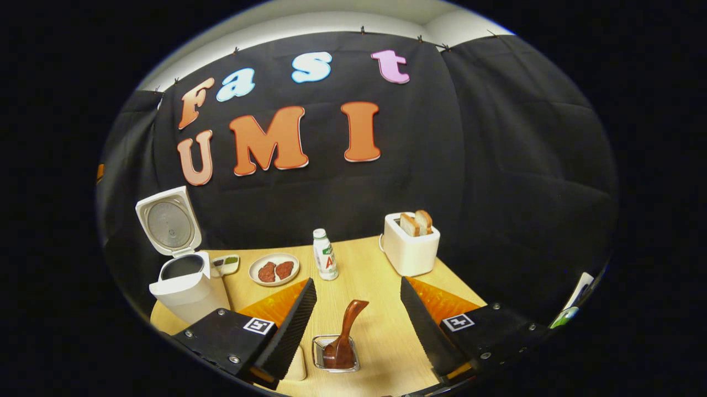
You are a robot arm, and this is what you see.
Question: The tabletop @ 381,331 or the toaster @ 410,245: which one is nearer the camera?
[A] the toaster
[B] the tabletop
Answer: B

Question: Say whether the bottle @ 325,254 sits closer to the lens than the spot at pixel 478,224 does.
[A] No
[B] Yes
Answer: B

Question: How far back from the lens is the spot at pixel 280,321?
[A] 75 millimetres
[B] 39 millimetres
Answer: A

